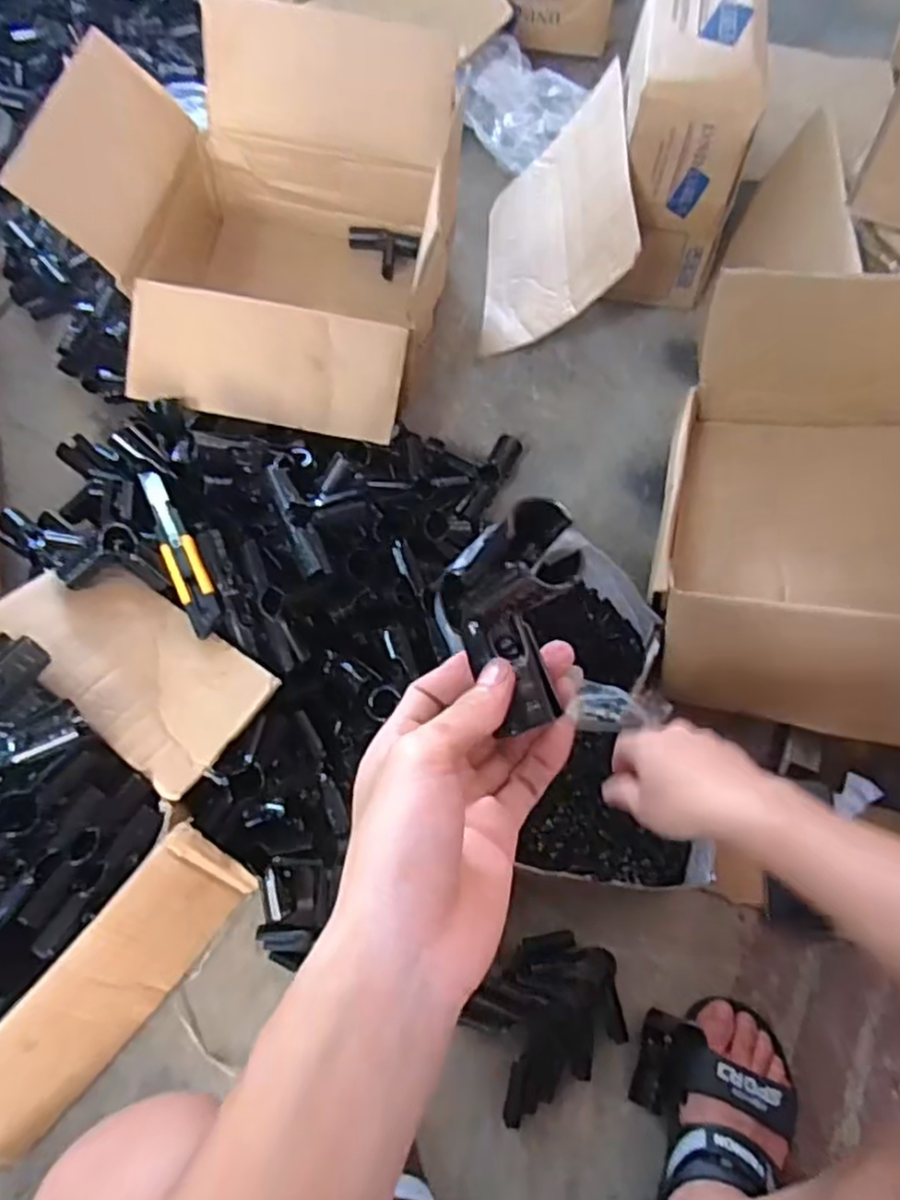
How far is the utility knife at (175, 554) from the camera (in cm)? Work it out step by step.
Opposite edges: (144, 471), (213, 632)
Physical span parallel to the image plane ≈ 17.1 cm
Span in pixels = sqrt((213 - 144)^2 + (632 - 471)^2) = 175 px
Focal length ≈ 720 px
Depth = focal length * physical span / span in pixels = 720 * 17.1 / 175 = 70.4 cm
